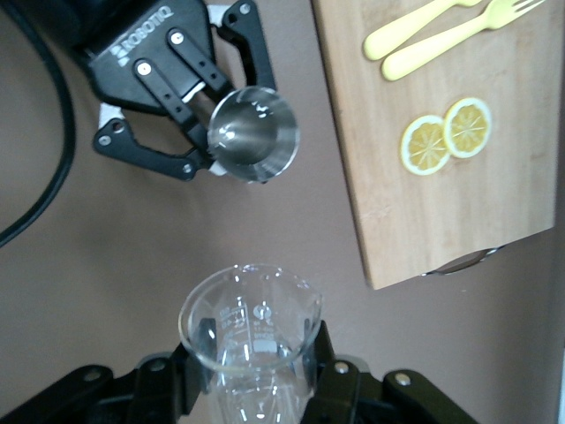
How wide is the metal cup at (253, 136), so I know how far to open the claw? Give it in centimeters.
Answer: 5.0
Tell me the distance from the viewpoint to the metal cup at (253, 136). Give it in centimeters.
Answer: 18.7
